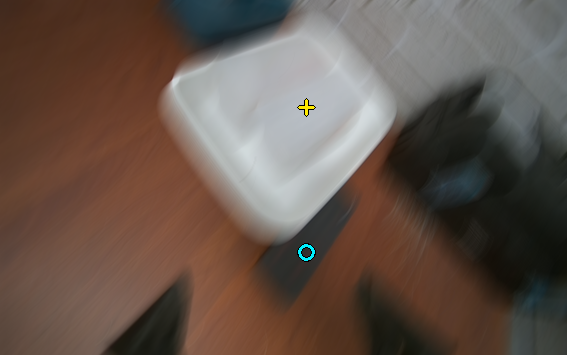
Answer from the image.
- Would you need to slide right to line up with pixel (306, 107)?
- yep
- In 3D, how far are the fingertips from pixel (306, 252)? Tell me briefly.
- Close to 208 millimetres.
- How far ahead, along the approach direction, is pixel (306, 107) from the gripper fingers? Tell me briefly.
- Roughly 233 millimetres ahead of the tips.
